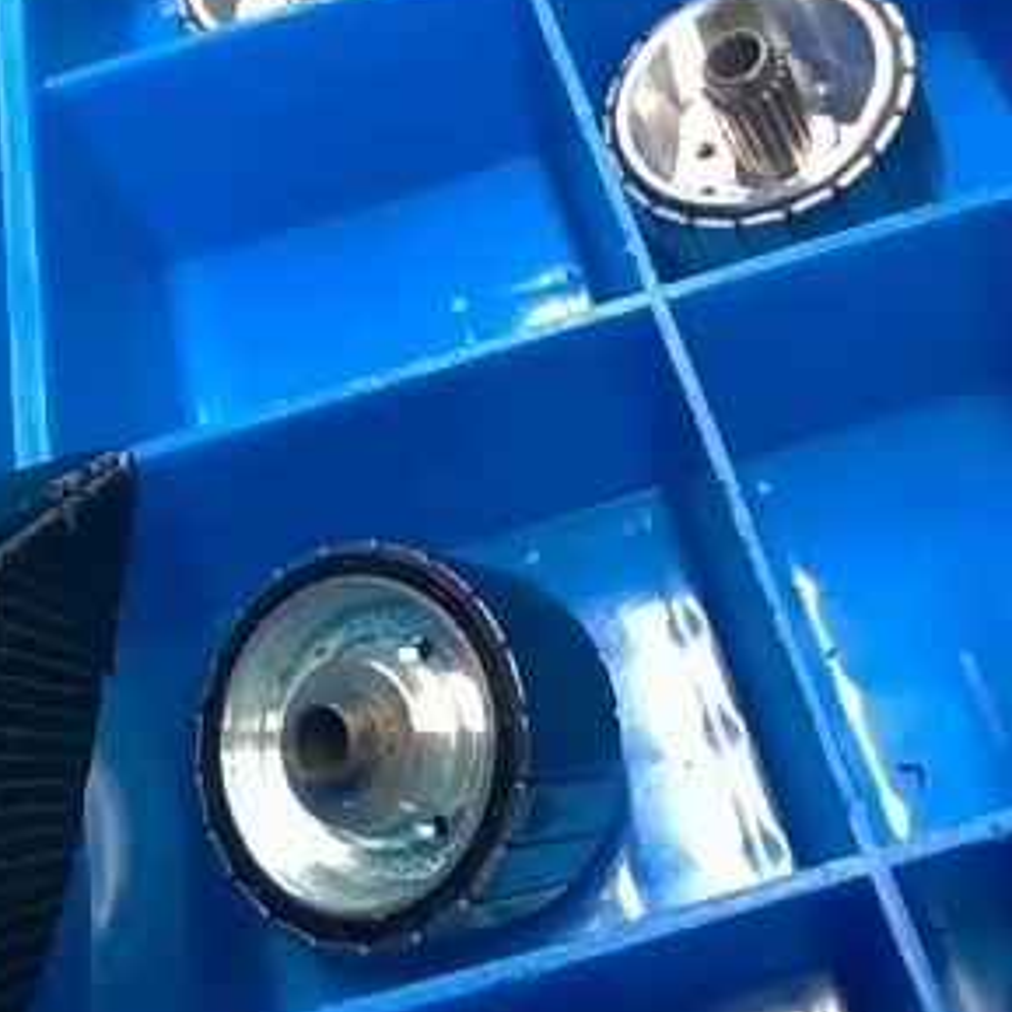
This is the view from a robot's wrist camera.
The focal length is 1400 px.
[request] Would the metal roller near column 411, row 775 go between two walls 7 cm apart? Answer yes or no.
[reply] yes
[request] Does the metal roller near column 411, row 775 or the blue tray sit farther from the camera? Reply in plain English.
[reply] Looks like the blue tray.
